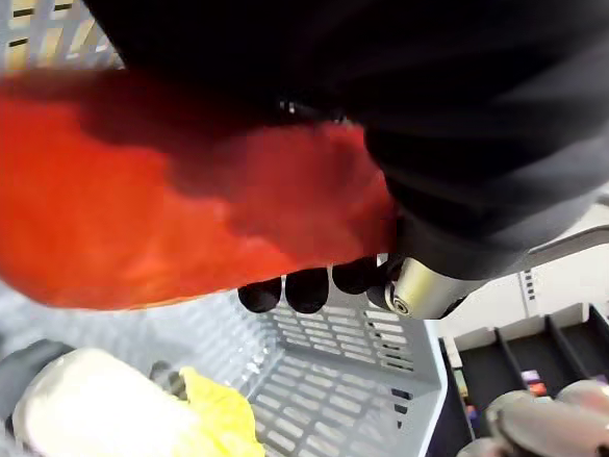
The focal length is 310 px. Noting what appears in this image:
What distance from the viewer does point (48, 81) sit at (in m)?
0.080

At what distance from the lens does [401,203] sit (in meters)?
0.090

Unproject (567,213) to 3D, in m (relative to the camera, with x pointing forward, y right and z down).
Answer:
(0.078, 0.068, -0.004)

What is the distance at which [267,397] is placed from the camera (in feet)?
1.167

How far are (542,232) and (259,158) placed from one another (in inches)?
3.16

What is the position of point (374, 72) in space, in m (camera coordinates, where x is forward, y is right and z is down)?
(0.055, 0.012, -0.027)

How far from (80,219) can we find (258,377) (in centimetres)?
34.8

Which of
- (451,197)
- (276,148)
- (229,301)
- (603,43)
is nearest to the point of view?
(603,43)

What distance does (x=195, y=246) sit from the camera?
90 mm

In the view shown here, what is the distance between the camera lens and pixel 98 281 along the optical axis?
0.082 m

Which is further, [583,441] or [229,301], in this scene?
[229,301]

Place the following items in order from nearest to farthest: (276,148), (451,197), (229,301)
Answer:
(451,197)
(276,148)
(229,301)

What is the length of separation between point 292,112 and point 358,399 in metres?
0.308

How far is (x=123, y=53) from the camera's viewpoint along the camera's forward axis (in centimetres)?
8.3

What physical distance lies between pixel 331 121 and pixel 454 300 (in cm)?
8.1

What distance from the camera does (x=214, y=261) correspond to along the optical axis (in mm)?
93

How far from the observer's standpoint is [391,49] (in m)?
0.050

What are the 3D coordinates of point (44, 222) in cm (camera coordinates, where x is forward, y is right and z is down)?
(7.6, -6.0, -0.1)

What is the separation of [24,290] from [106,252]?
0.023 meters

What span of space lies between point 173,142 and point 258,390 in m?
0.354

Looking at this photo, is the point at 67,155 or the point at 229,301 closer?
the point at 67,155

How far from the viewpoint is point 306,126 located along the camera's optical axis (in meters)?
0.102

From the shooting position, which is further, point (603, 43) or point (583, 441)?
point (583, 441)
